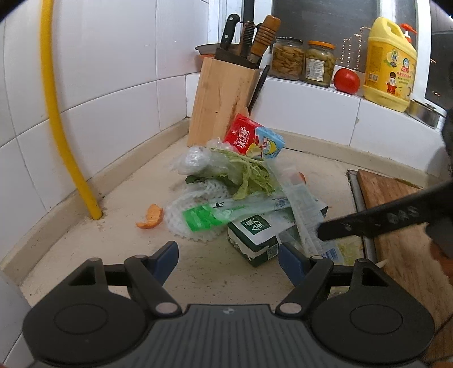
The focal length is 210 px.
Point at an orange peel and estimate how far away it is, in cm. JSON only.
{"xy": [151, 219], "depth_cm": 28.2}
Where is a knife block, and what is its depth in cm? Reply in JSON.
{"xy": [221, 99], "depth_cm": 39.6}
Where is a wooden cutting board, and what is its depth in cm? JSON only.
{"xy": [400, 259], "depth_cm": 20.6}
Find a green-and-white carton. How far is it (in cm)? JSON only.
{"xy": [255, 235], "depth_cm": 22.0}
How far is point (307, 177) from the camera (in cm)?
40.0
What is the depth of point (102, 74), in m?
0.262
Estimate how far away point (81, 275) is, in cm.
7.0
